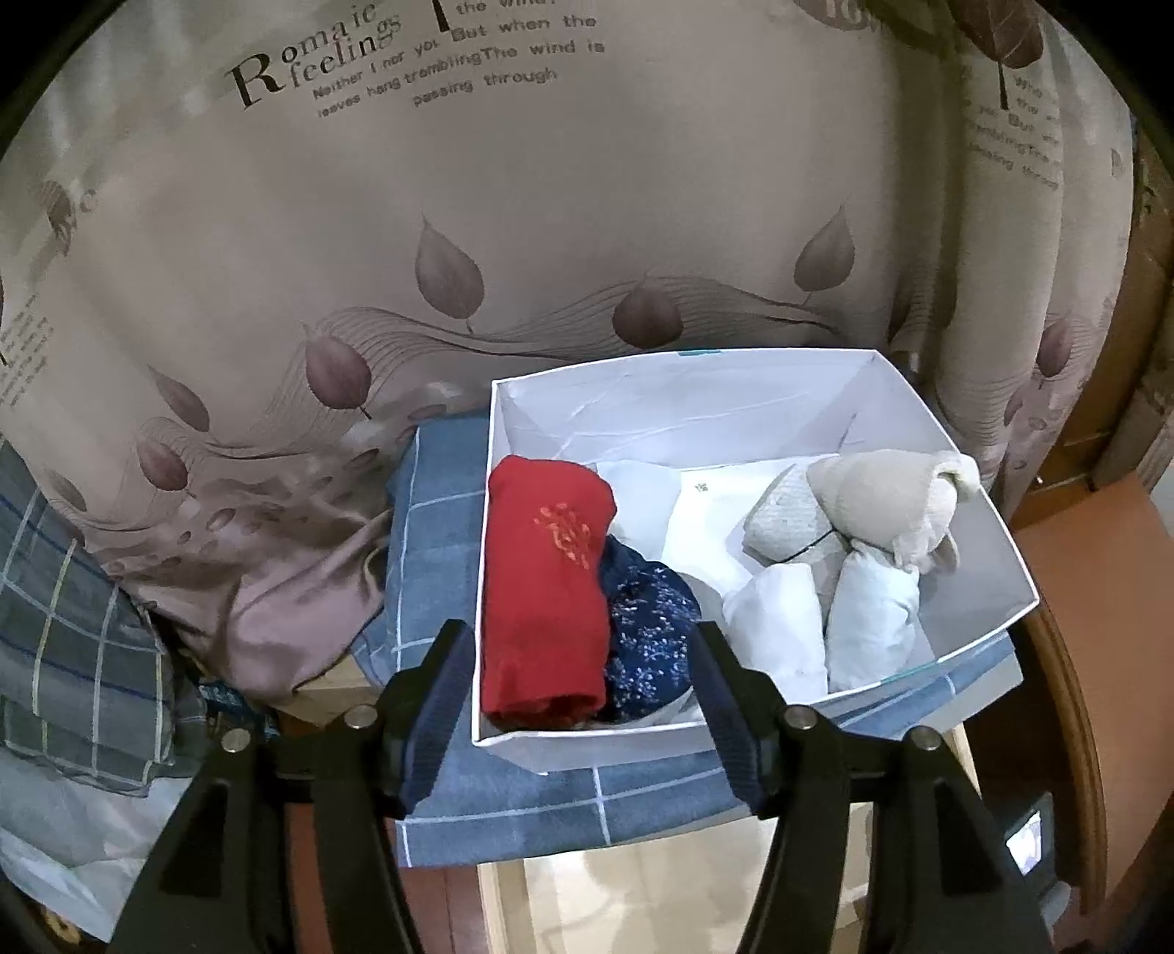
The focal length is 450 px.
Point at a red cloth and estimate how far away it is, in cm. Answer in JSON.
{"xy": [544, 617], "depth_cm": 16.0}
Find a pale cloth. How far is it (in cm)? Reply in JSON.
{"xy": [874, 607], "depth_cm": 21.0}
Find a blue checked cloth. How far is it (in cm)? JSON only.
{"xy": [486, 809], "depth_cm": 22.1}
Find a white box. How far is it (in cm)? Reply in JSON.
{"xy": [674, 409], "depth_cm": 32.4}
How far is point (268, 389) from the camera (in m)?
0.328
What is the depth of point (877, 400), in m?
0.296
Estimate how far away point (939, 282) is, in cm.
29.9
